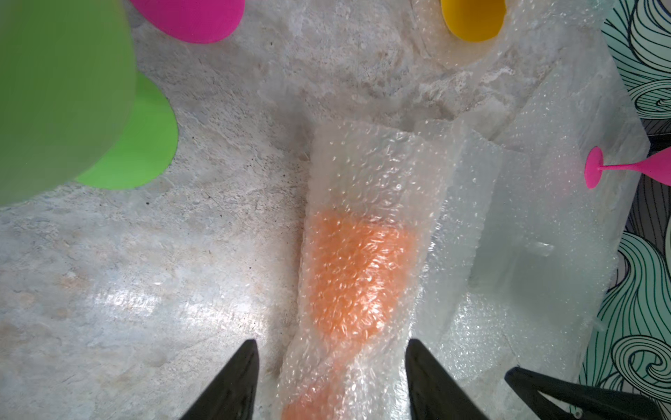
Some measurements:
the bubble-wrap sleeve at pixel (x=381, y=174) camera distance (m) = 0.15
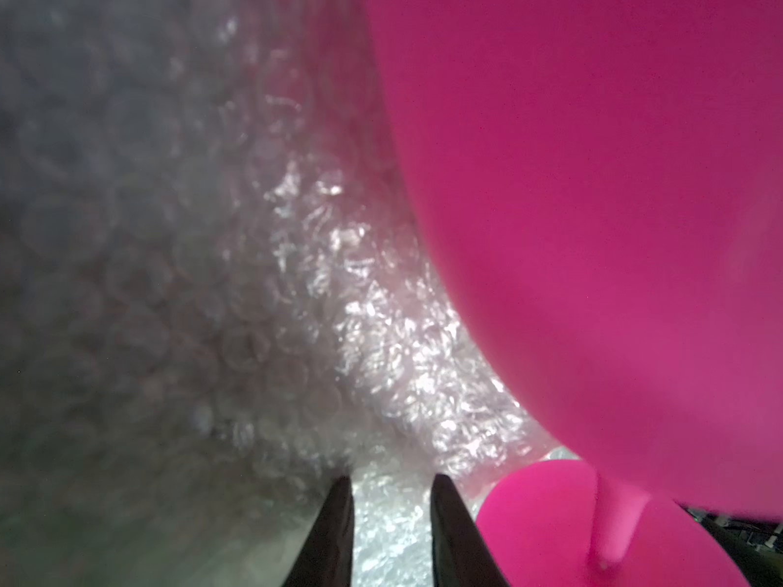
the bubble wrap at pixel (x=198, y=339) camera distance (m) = 0.06
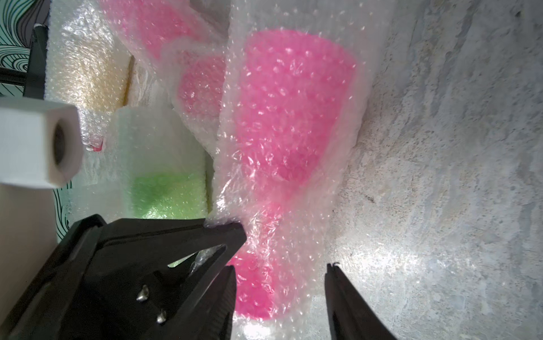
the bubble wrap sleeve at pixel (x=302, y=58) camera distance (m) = 0.10
